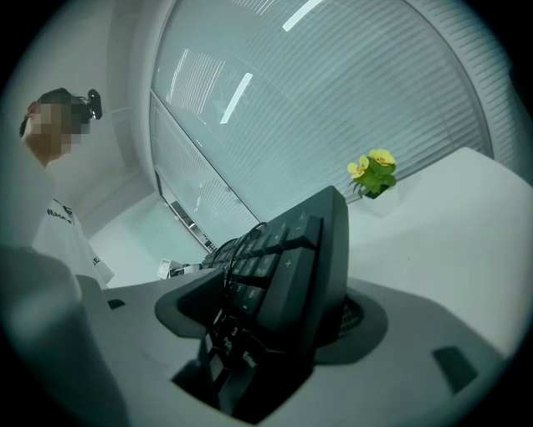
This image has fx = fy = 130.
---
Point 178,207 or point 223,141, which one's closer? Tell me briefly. Point 223,141 sits closer.
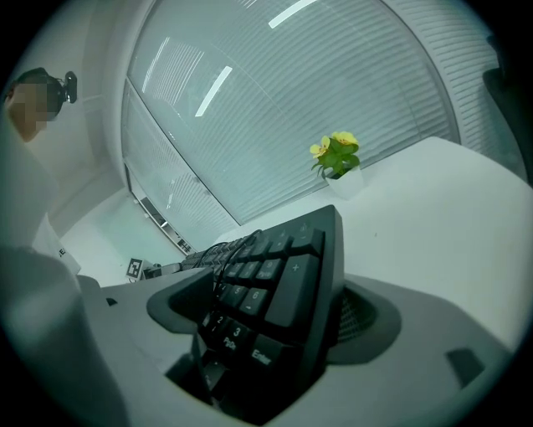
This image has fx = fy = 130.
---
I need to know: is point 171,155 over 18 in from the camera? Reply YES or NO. YES.
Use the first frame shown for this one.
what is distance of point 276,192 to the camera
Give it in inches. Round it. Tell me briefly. Approximately 24 in.
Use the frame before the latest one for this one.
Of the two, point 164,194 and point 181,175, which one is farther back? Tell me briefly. Looks like point 164,194.
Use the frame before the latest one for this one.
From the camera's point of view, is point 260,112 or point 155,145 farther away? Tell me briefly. The farther one is point 155,145.
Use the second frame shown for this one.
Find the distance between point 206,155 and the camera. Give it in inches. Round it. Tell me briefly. Close to 23 in.
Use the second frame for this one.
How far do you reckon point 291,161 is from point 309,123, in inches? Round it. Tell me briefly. It comes to 6 in.
